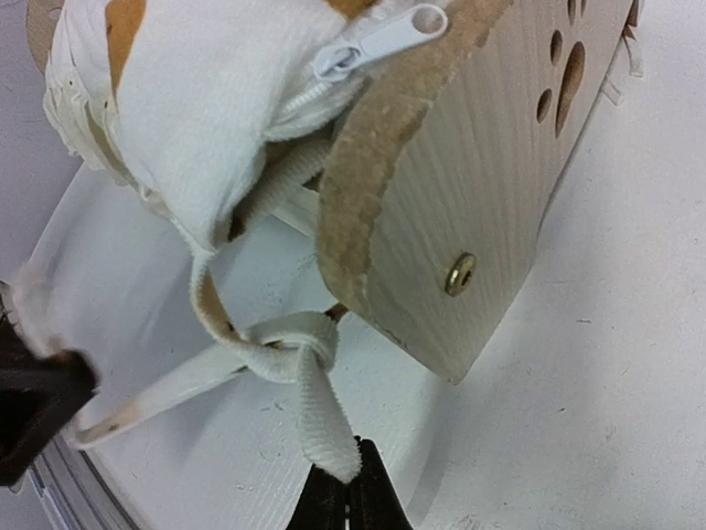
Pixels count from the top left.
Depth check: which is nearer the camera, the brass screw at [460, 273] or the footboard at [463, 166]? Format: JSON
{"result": "footboard"}

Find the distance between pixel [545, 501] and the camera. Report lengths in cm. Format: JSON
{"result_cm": 13.2}

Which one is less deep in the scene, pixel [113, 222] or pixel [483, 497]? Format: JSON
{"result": "pixel [483, 497]"}

